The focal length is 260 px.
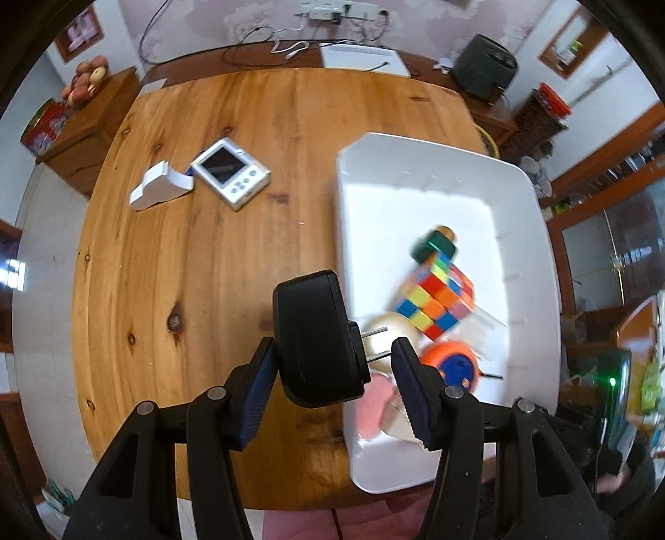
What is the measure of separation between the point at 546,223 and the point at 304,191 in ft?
5.579

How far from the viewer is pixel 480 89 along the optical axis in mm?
744

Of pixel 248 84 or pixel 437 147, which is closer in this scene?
pixel 437 147

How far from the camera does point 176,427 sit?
60 millimetres

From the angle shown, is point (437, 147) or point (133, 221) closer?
point (437, 147)

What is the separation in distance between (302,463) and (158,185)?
345mm

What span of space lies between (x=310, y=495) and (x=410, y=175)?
39.1 cm

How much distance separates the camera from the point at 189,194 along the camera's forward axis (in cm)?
26.7

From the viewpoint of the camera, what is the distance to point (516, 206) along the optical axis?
260mm

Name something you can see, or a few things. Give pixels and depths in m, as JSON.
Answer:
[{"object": "green bottle", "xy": [434, 245], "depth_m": 0.248}, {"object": "cube", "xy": [434, 301], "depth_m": 0.212}, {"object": "white bin", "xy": [528, 290], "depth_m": 0.248}, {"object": "bench", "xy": [216, 249], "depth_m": 0.258}, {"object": "orange reel", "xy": [451, 366], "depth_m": 0.230}, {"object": "white holder", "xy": [160, 189], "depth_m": 0.232}]

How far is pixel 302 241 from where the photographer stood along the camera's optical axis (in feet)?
0.891

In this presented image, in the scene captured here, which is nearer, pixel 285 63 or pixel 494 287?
pixel 494 287

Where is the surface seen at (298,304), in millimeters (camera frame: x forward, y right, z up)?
(104, -14, -11)

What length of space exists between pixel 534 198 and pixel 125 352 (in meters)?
0.525

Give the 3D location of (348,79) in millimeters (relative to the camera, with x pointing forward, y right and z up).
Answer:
(341, 25, 338)

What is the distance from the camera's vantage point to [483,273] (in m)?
0.292

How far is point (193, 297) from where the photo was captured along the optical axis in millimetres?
245

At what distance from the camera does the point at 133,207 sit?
240 mm
